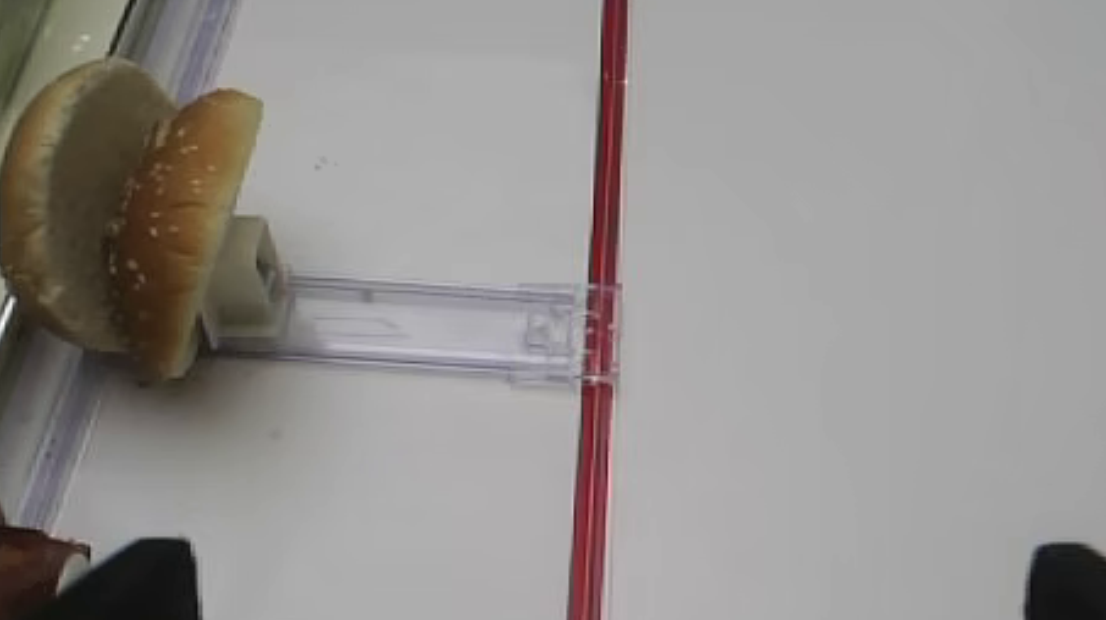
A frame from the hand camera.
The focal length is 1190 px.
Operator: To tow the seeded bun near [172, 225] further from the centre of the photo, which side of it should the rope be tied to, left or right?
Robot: Left.
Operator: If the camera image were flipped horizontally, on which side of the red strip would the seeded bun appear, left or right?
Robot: Right.
